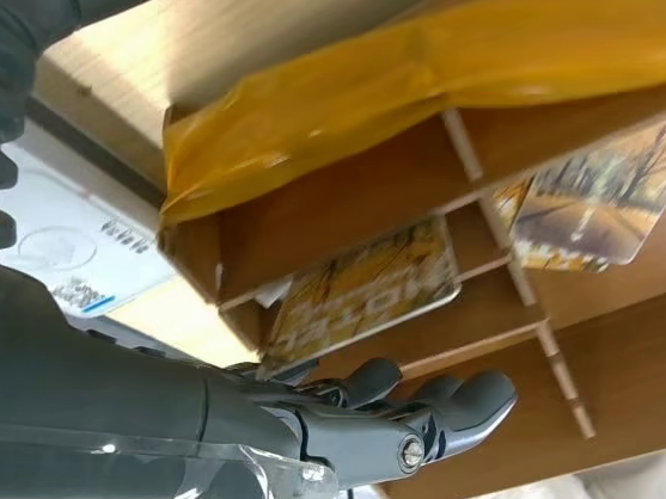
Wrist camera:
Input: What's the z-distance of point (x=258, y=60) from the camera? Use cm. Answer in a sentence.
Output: Its depth is about 20.2 cm.
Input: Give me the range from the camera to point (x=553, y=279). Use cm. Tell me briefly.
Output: About 22.3 cm from the camera.
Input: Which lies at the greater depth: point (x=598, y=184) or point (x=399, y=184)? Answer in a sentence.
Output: The more distant is point (x=598, y=184).
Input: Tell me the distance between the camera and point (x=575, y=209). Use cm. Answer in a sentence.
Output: That's 20.1 cm.
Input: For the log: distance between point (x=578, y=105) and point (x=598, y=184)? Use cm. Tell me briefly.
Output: roughly 6.1 cm
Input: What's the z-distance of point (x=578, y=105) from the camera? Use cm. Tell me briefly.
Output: 14.6 cm from the camera.
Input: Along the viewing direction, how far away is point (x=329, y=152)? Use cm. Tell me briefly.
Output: Approximately 15.7 cm.
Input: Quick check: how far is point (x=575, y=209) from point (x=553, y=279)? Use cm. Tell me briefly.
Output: Straight line: 3.7 cm.
